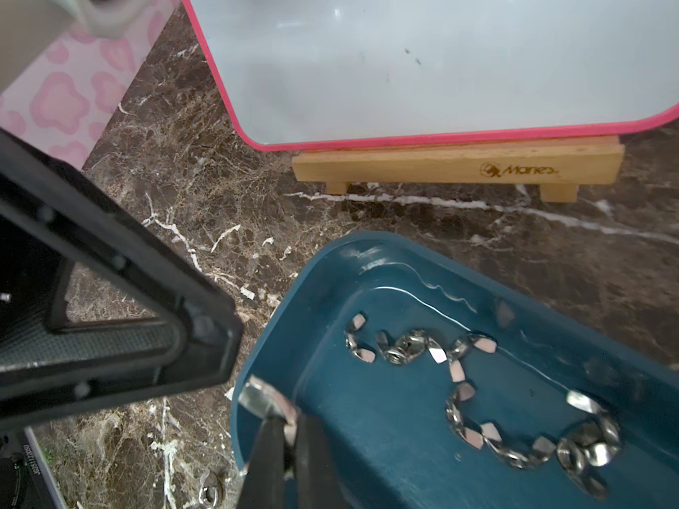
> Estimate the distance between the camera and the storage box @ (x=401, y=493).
Roughly 8.7 inches
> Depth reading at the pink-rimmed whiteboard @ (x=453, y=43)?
Roughly 7.7 inches
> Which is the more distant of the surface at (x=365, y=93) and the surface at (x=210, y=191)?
The surface at (x=210, y=191)
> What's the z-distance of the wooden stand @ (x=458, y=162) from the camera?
Roughly 8.6 inches
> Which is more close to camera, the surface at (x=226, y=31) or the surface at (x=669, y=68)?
The surface at (x=669, y=68)
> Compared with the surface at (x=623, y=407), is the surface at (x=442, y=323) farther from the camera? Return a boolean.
True
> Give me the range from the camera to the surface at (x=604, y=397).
Roughly 8.0 inches
